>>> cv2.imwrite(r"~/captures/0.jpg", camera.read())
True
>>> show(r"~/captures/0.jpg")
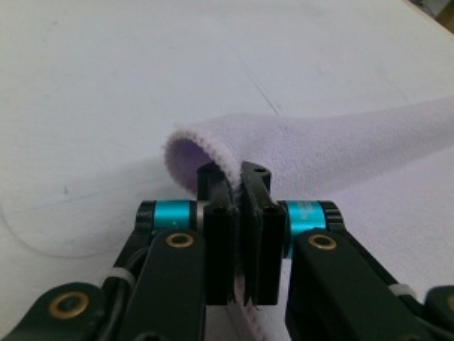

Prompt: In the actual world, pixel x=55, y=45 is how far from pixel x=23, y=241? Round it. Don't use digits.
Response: Eleven centimetres.

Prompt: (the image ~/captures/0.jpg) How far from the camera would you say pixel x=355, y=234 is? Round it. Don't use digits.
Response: Sixteen centimetres.

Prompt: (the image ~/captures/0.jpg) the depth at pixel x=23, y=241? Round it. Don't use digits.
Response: Ten centimetres.

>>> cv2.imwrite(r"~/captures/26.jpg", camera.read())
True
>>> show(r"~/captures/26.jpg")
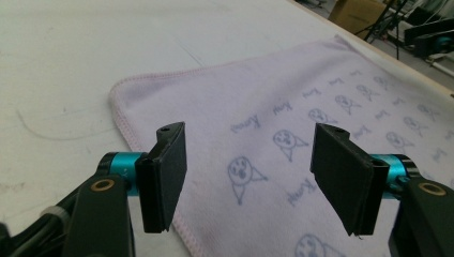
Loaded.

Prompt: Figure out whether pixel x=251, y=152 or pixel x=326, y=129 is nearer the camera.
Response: Pixel x=326, y=129.

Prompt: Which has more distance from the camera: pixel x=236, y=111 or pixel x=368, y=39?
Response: Pixel x=368, y=39.

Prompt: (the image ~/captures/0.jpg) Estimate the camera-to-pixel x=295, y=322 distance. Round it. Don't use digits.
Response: Eight centimetres.

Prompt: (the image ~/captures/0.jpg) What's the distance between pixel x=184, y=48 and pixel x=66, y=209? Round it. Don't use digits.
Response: Thirteen centimetres.

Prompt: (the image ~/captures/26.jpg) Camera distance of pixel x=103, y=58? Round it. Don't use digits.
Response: Twenty centimetres.

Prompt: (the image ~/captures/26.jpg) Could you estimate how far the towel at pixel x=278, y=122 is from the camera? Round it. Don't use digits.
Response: Twenty centimetres.

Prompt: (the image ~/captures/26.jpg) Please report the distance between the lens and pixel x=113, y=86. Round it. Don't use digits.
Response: Eighteen centimetres.

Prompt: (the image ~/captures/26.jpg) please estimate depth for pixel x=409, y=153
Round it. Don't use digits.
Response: Twenty-one centimetres.

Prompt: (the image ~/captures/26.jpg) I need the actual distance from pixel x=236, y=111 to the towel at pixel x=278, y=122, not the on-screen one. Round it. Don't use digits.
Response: Four centimetres.

